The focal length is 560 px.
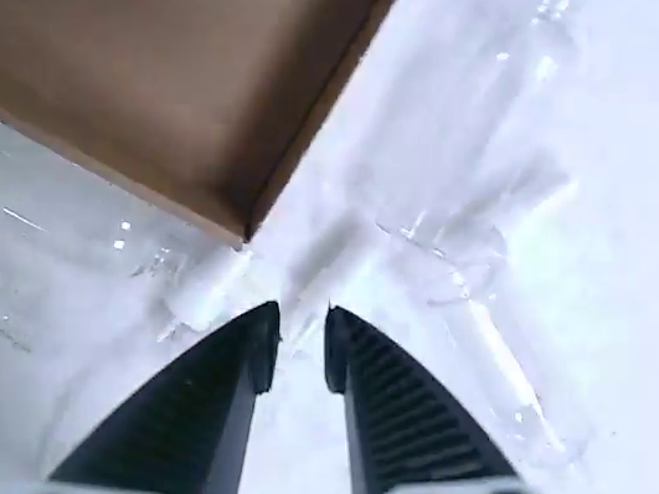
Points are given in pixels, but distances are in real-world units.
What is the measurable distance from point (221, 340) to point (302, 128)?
13.1 centimetres

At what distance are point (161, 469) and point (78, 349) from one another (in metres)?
0.188

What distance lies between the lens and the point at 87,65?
22.7 cm

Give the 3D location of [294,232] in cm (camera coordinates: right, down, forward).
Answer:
(-1.5, -0.6, 24.9)

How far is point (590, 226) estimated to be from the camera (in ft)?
0.856

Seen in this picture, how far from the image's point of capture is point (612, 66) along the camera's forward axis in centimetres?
25.2

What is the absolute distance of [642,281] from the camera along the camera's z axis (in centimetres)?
26.8

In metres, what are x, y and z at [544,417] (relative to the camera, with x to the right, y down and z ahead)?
(0.105, 0.084, 0.274)

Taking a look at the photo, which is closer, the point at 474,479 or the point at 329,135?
the point at 474,479

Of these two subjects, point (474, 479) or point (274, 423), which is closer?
point (474, 479)

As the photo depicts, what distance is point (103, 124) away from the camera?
23.0 cm

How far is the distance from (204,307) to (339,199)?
78mm

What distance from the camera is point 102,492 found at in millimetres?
73

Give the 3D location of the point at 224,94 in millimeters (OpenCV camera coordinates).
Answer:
(-44, -63, 235)

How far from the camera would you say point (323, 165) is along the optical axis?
9.68 inches

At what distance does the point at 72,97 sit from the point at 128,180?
0.220 feet

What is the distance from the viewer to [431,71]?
0.244 m

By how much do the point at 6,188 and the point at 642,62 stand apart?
280mm

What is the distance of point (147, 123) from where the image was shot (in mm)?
232

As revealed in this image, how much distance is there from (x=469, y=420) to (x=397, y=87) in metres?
0.175
